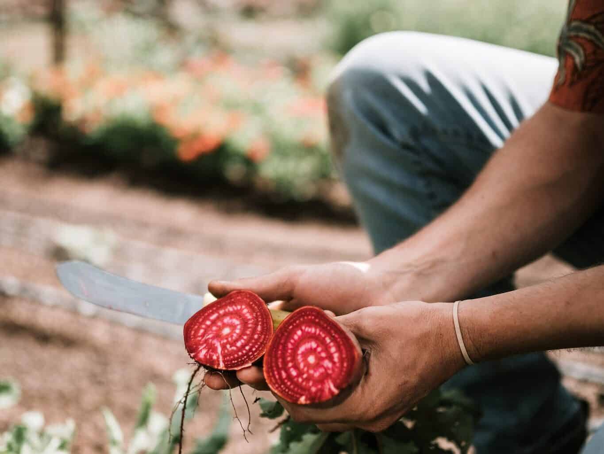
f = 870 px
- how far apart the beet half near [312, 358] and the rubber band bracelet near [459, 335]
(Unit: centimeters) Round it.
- roughly 14 cm
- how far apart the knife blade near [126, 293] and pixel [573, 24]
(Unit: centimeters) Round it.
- roughly 55 cm
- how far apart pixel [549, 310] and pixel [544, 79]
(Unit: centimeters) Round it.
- roughly 42 cm
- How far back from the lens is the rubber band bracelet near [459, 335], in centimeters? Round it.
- roughly 79 cm
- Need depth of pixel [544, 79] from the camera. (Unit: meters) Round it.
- roughly 1.08 m
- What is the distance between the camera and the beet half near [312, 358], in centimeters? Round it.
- roughly 81 cm
